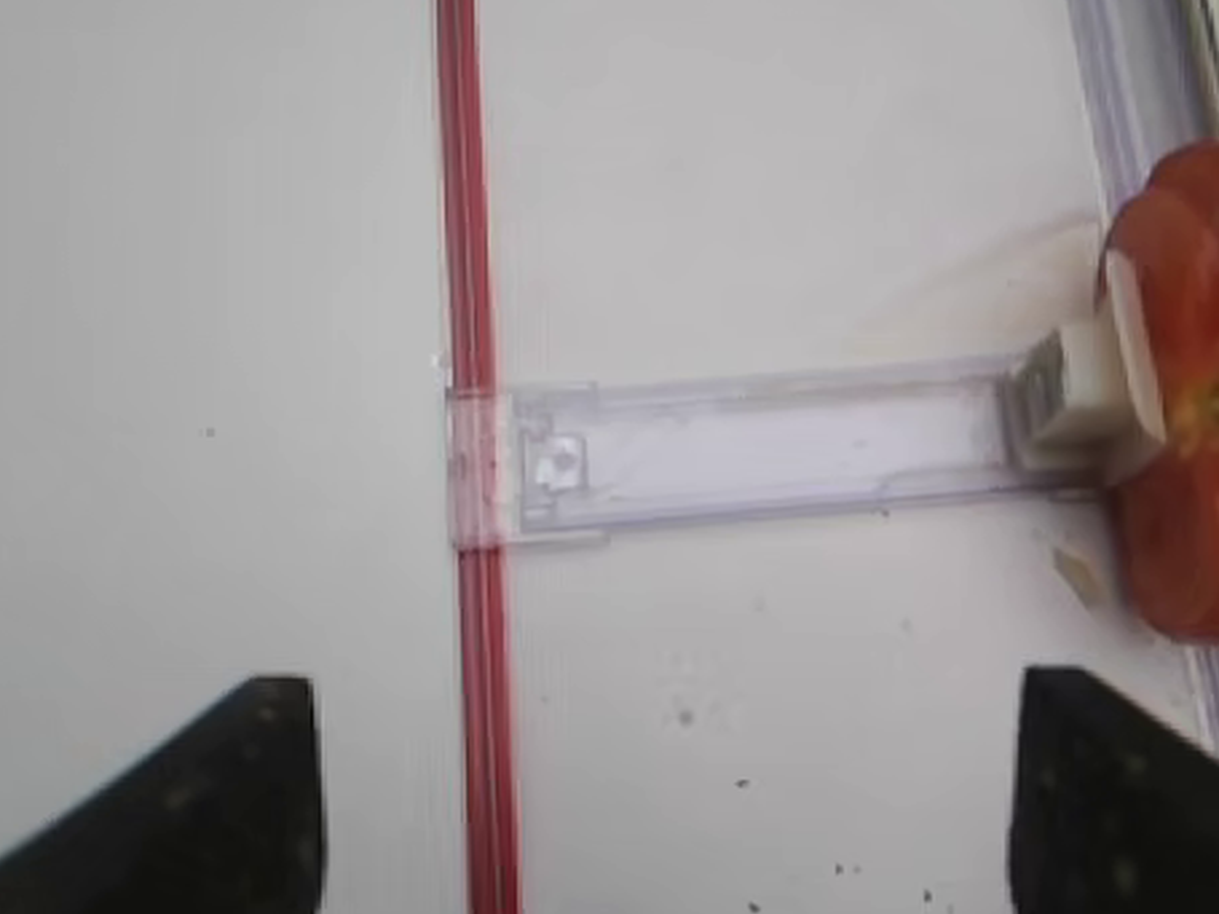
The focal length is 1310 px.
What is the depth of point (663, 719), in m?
0.297
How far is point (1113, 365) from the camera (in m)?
0.269
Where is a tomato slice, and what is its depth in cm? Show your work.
Location: (1188, 515)
Endpoints: (1183, 198), (1191, 638)
Span in pixels = √((1191 - 1183)² + (638 - 198)²) = 440 px
Physical span ≈ 8.8 cm
Depth = focal length · physical span / span in pixels = 1310 · 8.8 / 440 = 26.2 cm
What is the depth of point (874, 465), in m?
0.311
